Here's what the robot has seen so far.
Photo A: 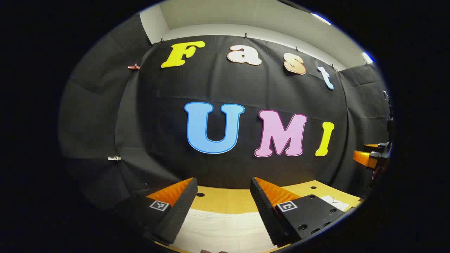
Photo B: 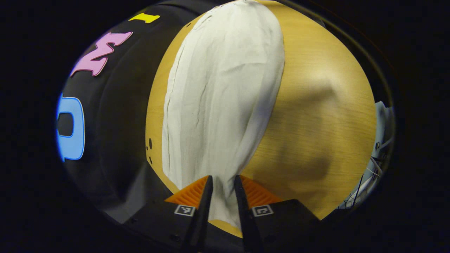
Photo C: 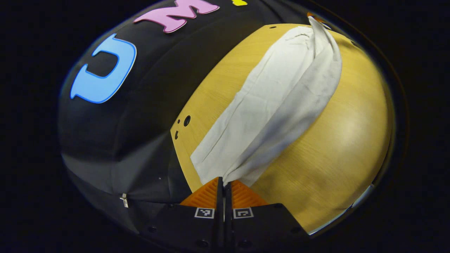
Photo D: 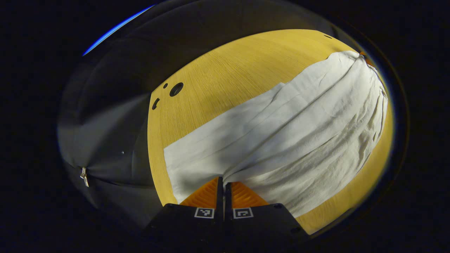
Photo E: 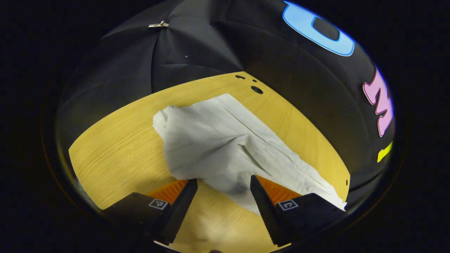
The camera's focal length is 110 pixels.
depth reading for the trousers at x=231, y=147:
18.0 centimeters
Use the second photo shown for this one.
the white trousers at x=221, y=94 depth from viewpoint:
14.4 centimeters
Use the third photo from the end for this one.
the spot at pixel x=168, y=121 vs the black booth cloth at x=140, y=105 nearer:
the black booth cloth at x=140, y=105
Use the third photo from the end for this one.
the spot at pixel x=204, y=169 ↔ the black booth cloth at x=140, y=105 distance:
39.4 centimeters
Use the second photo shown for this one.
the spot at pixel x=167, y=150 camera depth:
27.2 centimeters
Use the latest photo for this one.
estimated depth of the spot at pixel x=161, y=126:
16.3 centimeters
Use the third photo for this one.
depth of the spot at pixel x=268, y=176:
17.0 centimeters
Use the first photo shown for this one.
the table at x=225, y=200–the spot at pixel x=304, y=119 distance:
74.9 centimeters
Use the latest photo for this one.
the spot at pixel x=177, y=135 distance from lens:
16.2 centimeters
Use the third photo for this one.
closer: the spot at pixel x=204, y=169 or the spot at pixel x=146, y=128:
the spot at pixel x=204, y=169
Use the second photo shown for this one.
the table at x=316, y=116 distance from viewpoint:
8.3 centimeters
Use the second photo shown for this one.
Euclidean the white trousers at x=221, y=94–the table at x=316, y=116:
11.8 centimeters
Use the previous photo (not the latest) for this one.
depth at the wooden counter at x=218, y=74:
24.7 centimeters
